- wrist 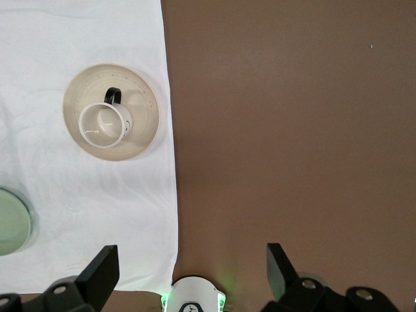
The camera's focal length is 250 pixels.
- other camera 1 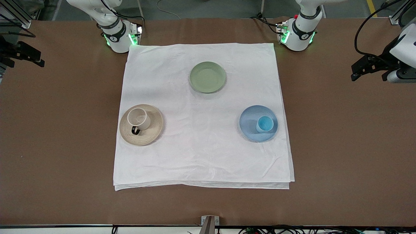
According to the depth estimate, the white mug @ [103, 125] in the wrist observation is 60 centimeters from the camera.
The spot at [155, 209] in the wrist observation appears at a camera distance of 66 centimeters.
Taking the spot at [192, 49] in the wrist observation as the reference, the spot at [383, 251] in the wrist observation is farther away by 13 centimeters.
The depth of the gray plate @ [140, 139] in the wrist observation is 61 centimeters.
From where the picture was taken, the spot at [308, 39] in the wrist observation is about 57 centimeters away.
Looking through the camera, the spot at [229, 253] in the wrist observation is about 70 centimeters away.
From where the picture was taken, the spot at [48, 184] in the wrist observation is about 64 centimeters away.
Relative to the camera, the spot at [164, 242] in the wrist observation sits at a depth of 69 centimeters.
